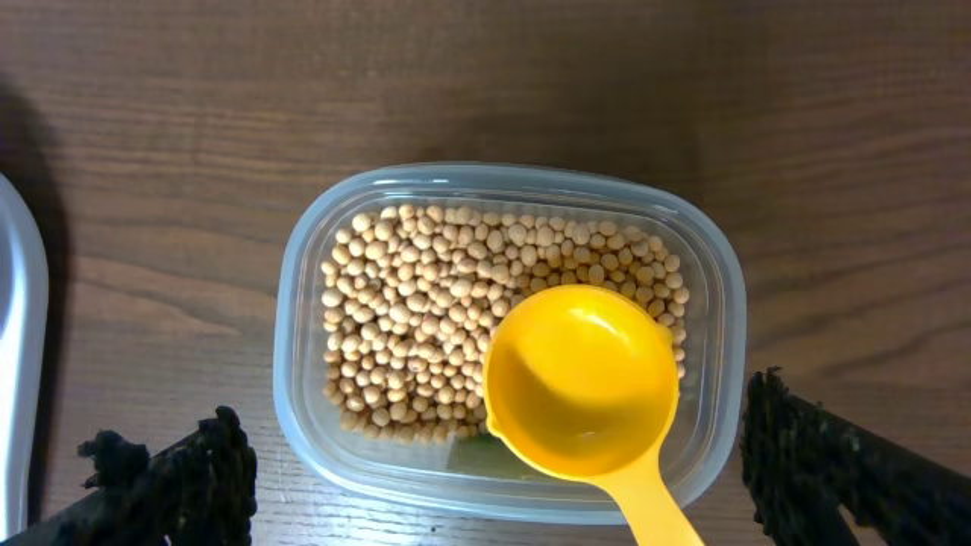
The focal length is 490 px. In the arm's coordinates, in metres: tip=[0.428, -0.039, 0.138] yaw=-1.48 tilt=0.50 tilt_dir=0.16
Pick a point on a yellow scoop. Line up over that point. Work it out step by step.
Yellow scoop: pixel (581, 370)
Where the gripper would land: (489, 384)
Error right in the picture ≈ 0.034 m
Error up in the picture ≈ 0.005 m
Picture right, in the arm's axes = (cos(yaw), sin(yaw)) = (cos(-1.48), sin(-1.48)) = (0.091, -0.996)
Picture up, in the arm's axes = (-sin(yaw), cos(yaw)) = (0.996, 0.091)
Move = error right × picture right + error up × picture up = 0.034 × (0.091, -0.996) + 0.005 × (0.996, 0.091) = (0.008, -0.033) m
Target = tip + move = (0.428, -0.039) + (0.008, -0.033) = (0.436, -0.072) m
Length of the move = √(0.008² + (-0.033)²) = 0.034 m
Lined up before the move (within 0.02 m)? 0.034 ≥ 0.02, so no
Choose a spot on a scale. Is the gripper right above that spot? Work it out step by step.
Scale: pixel (21, 247)
Where the gripper would land: (489, 384)
Error right in the picture ≈ -0.222 m
Error up in the picture ≈ 0.053 m
Picture right, in the arm's axes = (cos(yaw), sin(yaw)) = (cos(-1.48), sin(-1.48)) = (0.091, -0.996)
Picture up, in the arm's axes = (-sin(yaw), cos(yaw)) = (0.996, 0.091)
Move = error right × picture right + error up × picture up = -0.222 × (0.091, -0.996) + 0.053 × (0.996, 0.091) = (0.033, 0.226) m
Target = tip + move = (0.428, -0.039) + (0.033, 0.226) = (0.461, 0.187) m
Length of the move = √(0.033² + 0.226²) = 0.228 m
Lined up (within 0.02 m)? 0.228 ≥ 0.02, so no
